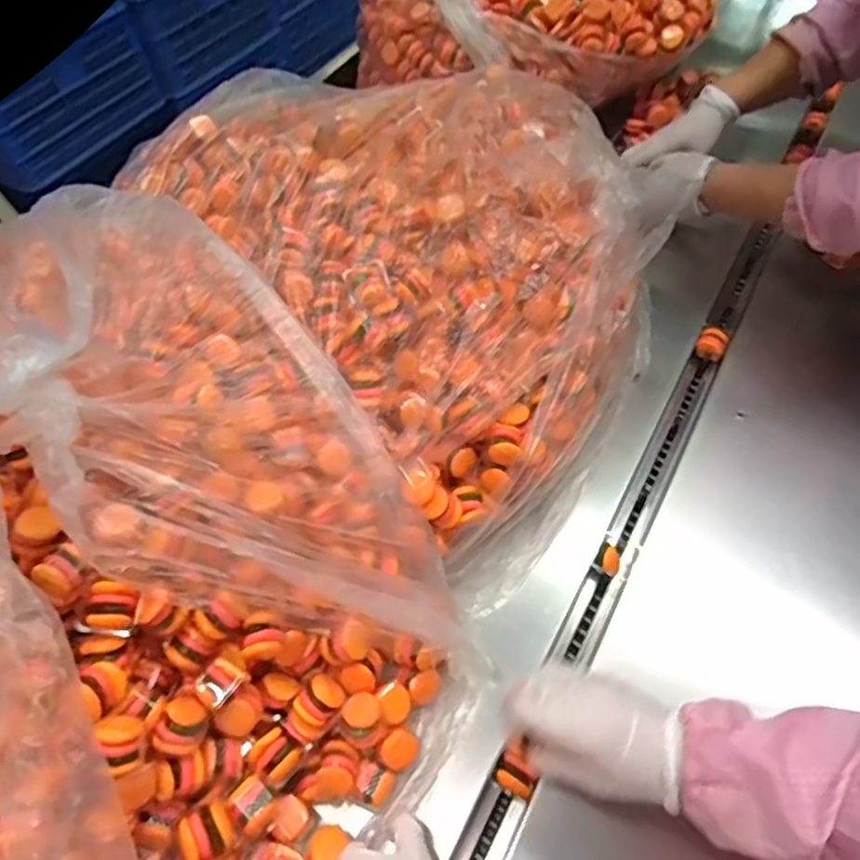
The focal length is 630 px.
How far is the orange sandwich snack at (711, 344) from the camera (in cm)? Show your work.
Edges: (718, 327), (704, 360)
Physical size: about 4.3 cm
Size in pixels = sqrt((718 - 704)^2 + (360 - 327)^2) = 36 px
Depth = focal length * physical size / size in pixels = 630 * 4.3 / 36 = 75.2 cm
